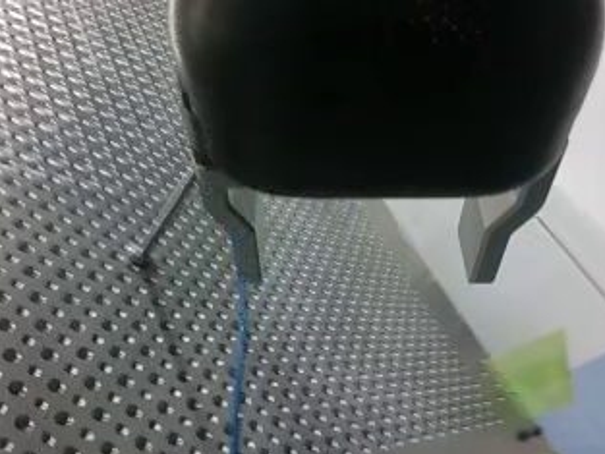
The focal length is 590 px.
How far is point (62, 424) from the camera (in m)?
0.320
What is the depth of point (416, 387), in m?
0.539
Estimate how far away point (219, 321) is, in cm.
44.1
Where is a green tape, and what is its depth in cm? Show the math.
Position in the image: (530, 369)
Edge pixels: (524, 344), (551, 410)
Size in the image = √((551 - 524)² + (410 - 344)²) = 71 px
Physical size ≈ 7.5 cm
Distance = focal length · physical size / size in the image = 590 · 7.5 / 71 = 62.3 cm
